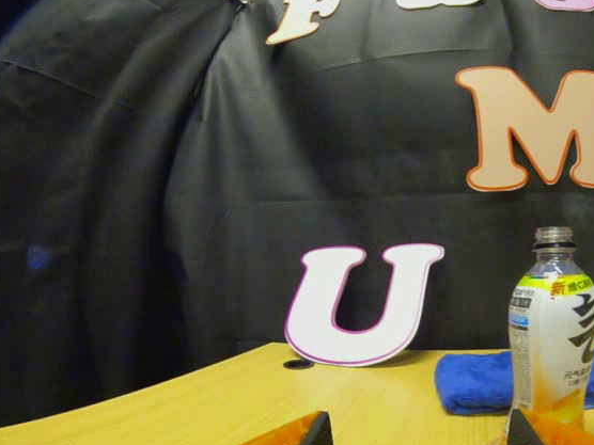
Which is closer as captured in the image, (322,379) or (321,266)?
(322,379)

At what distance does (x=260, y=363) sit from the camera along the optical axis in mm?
528

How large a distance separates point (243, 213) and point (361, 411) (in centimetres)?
53.8

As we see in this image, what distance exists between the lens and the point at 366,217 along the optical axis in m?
0.661

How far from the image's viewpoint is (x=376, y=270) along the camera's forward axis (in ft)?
2.094

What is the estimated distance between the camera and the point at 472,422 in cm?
24.2

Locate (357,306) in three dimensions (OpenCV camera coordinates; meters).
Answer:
(0.114, 0.186, 0.641)

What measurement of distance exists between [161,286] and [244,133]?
1.438 feet

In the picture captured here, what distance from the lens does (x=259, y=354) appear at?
0.590 meters

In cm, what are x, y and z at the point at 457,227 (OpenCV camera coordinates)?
(29.0, 0.7, 57.1)

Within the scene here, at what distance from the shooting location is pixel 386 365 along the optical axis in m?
0.484

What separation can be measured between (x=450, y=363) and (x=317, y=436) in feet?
1.140

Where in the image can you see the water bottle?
(555, 336)

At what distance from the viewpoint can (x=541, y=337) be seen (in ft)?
0.455

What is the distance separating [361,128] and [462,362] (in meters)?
0.545

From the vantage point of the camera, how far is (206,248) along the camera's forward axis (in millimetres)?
757

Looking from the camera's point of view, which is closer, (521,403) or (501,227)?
(521,403)

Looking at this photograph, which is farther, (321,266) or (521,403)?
(321,266)
